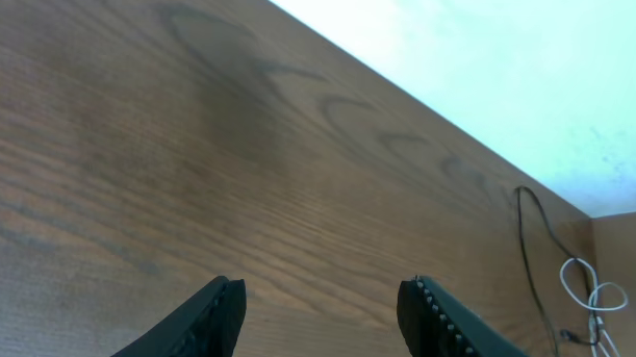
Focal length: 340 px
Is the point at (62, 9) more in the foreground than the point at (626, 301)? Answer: yes
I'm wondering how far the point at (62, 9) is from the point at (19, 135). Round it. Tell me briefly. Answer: Roughly 12 cm.
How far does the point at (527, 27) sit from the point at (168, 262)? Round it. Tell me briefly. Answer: That's roughly 47 cm.
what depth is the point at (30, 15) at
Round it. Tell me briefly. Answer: That's 29 cm.
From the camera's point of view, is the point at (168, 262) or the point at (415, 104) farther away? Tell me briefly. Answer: I'd go with the point at (415, 104).
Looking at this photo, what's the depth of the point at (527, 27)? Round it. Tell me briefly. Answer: It's roughly 40 cm from the lens.
